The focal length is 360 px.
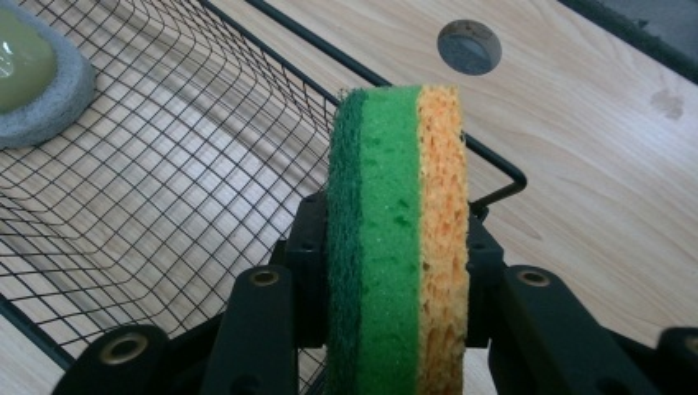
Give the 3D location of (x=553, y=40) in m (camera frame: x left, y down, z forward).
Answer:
(-0.160, -0.122, 0.276)

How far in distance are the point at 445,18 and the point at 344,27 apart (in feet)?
0.257

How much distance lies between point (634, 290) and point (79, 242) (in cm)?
34.3

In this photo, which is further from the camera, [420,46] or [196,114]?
[420,46]

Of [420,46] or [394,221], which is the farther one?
[420,46]

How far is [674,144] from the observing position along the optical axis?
259mm

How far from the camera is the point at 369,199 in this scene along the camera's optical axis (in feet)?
0.217

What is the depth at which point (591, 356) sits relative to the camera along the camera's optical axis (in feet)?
0.170

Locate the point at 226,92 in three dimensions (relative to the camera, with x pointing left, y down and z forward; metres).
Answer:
(0.082, -0.070, 0.241)

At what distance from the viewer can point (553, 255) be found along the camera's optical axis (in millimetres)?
229

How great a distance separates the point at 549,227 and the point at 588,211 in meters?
0.032

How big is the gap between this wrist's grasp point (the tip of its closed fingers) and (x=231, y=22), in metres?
0.125

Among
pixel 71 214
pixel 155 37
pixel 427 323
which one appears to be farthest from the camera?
pixel 155 37

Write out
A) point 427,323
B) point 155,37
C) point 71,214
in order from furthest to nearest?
1. point 155,37
2. point 71,214
3. point 427,323

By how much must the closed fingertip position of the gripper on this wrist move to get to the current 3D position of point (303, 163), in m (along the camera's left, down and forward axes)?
(0.038, -0.028, 0.120)

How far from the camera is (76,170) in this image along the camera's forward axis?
22.0 cm

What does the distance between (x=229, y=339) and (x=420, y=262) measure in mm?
34

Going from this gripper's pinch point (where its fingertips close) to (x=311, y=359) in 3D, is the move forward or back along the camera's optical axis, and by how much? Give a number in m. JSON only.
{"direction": "forward", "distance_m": 0.088}

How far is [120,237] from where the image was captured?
0.687ft

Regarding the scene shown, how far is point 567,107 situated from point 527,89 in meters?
0.031

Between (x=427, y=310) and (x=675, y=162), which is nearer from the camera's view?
(x=427, y=310)

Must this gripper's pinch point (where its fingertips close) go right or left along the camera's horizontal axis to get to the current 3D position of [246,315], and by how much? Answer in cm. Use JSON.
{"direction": "left", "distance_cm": 2.6}

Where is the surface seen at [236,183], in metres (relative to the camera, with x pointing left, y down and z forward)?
(0.071, -0.009, 0.225)

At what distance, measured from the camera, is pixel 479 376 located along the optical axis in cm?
20.6

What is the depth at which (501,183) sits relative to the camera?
0.240 metres

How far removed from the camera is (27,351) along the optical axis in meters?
0.193

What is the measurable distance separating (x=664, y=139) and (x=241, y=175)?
0.990ft
